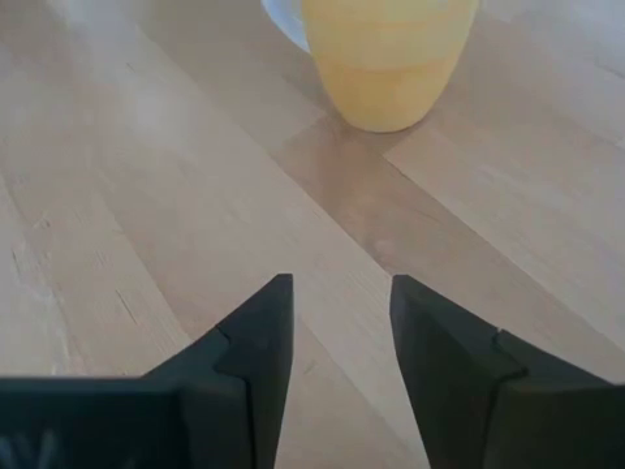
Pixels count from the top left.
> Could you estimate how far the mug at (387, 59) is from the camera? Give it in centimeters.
About 19.4 cm.
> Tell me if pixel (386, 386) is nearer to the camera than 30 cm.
yes
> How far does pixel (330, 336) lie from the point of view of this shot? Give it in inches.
Estimated at 7.5 in.
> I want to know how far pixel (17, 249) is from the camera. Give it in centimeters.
That's 23.7 cm.
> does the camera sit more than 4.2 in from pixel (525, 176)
yes
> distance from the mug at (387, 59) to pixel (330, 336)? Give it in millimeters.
About 129 mm apart.
